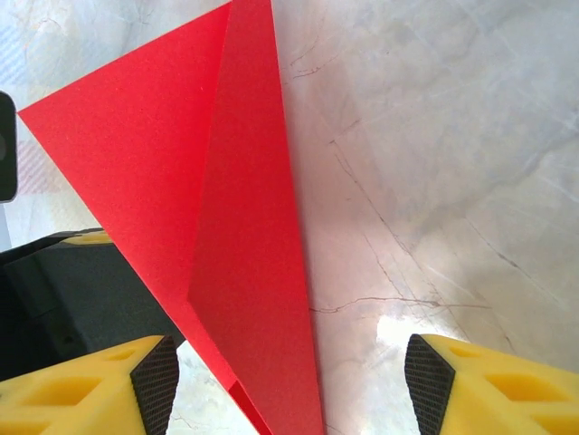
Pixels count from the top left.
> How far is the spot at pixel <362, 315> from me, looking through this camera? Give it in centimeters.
12.0
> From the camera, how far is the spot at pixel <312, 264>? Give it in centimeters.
13.1
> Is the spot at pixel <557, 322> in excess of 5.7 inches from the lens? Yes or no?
No.
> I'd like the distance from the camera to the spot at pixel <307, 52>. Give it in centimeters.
11.6
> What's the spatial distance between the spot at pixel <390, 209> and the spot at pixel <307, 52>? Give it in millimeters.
58
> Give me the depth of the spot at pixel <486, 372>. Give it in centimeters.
6.9
